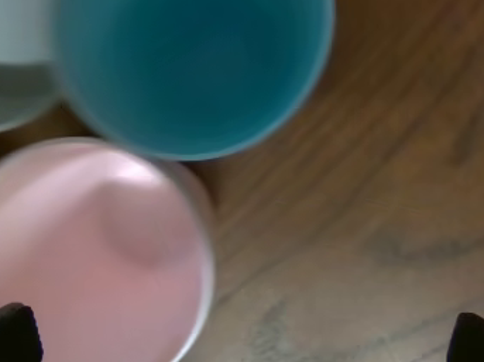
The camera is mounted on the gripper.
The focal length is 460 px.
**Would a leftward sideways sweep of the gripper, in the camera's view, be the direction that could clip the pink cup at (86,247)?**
yes

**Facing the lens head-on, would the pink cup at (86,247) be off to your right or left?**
right

